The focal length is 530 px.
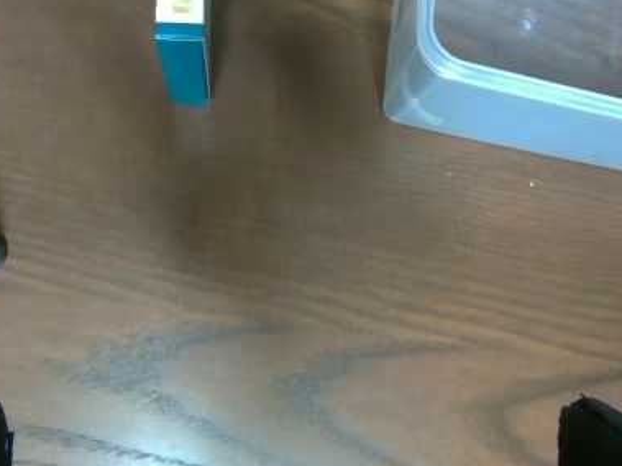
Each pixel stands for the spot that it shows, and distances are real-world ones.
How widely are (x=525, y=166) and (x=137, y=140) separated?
230mm

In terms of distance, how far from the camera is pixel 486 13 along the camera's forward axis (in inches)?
13.23

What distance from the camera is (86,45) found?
29.5cm

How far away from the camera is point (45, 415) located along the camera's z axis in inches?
10.51

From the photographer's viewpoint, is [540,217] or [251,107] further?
[540,217]

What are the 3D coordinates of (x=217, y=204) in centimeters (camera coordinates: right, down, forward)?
(-5.2, -1.6, 29.5)

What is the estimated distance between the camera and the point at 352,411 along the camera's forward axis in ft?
0.960

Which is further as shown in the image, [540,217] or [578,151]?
[540,217]

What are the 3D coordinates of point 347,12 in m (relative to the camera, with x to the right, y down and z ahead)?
(0.021, -0.133, 0.323)

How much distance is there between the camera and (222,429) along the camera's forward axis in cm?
28.0

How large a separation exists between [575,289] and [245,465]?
217 mm

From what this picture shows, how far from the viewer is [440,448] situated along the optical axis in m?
0.298

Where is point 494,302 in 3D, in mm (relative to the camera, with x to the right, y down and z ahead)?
(107, 41, 314)

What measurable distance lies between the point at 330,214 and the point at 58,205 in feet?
0.486

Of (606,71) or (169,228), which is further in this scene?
(606,71)

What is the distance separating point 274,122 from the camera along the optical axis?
30.7 centimetres

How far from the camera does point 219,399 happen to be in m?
0.282

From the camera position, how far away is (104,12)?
0.299 meters

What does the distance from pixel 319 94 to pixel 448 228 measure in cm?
11.0

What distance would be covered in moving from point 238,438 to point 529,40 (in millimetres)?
296

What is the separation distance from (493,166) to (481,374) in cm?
12.3
